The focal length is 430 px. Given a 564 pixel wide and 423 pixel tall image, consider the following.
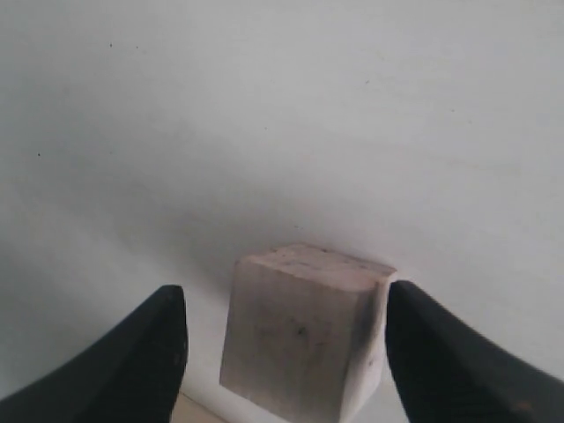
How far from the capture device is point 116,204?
217mm

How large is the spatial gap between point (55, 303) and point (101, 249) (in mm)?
49

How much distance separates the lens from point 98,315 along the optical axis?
0.222m

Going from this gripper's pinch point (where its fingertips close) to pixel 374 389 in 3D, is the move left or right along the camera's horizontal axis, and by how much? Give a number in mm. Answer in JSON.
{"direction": "right", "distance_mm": 29}

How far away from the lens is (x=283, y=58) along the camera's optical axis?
0.170 meters

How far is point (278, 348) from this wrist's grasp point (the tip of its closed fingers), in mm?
10

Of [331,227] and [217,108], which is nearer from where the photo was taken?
[331,227]

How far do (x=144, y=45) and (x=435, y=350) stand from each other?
18.5cm

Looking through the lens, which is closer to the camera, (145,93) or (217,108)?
(217,108)

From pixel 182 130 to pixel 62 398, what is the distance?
5.58 inches

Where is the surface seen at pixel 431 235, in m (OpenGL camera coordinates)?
(0.049, -0.013, -0.141)

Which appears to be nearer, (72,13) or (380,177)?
(380,177)

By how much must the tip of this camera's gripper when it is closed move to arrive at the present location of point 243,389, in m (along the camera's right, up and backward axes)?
(-0.013, -0.024, -0.009)

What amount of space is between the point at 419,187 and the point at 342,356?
61 mm

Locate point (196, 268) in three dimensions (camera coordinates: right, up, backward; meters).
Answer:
(-0.037, -0.032, -0.190)

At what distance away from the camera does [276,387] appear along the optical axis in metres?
0.123

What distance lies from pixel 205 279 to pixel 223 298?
0.012 metres

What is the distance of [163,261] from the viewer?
200 millimetres

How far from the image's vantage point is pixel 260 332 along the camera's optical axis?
126 mm

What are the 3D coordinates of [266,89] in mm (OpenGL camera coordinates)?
(-6, 42, -174)

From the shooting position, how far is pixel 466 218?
5.35 inches

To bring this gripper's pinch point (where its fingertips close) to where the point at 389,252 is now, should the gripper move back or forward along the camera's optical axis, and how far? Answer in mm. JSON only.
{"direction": "forward", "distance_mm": 27}

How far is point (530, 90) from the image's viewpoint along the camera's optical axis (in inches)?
5.03

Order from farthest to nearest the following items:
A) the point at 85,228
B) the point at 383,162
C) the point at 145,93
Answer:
the point at 85,228, the point at 145,93, the point at 383,162

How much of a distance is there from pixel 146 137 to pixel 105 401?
0.154 meters

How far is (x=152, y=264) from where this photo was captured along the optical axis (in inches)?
8.03

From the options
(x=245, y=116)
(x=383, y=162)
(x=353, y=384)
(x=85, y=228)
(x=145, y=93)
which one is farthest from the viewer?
(x=85, y=228)
